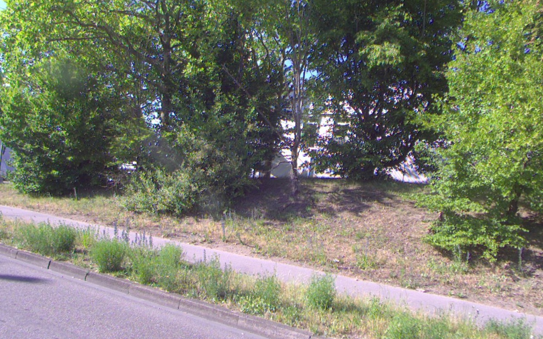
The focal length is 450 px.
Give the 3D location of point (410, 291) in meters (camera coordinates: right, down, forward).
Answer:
(2.62, 2.21, 8.38)

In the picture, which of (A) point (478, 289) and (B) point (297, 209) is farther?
(B) point (297, 209)

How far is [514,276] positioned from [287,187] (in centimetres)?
778

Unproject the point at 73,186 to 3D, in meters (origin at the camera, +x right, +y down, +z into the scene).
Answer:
(-7.45, 0.62, 16.83)

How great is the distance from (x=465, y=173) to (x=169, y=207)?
8.49 m

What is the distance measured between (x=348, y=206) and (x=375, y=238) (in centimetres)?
211

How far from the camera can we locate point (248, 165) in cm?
1495

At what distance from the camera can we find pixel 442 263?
31.9ft

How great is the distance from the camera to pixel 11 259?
26.8ft

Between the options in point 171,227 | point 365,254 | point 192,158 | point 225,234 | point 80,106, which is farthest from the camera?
point 80,106

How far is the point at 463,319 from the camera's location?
19.6 ft

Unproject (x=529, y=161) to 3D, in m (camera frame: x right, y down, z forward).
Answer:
(5.66, -0.14, 10.02)

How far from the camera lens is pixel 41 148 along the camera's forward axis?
16.4 meters

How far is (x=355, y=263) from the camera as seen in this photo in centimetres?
985

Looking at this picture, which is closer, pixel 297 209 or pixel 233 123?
pixel 297 209

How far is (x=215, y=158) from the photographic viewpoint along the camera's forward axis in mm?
14493

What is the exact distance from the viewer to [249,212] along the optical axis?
1358 centimetres

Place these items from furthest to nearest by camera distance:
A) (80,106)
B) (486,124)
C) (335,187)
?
(80,106), (335,187), (486,124)

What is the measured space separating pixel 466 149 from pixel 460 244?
208 cm

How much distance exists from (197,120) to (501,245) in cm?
949

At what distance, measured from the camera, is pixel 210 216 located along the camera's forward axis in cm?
1359

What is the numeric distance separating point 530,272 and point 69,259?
894cm
